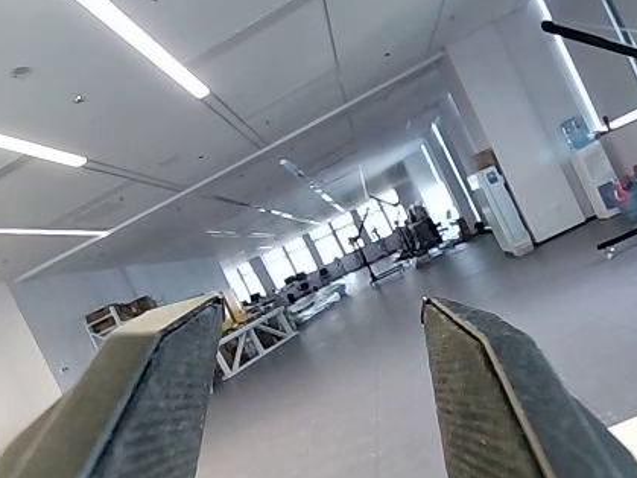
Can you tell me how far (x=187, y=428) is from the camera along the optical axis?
8.0cm

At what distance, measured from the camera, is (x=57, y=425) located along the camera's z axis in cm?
5.7

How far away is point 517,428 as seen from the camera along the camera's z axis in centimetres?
5.6

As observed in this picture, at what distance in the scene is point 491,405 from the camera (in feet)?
0.21

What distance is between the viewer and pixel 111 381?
0.06 meters

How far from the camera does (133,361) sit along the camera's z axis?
67mm
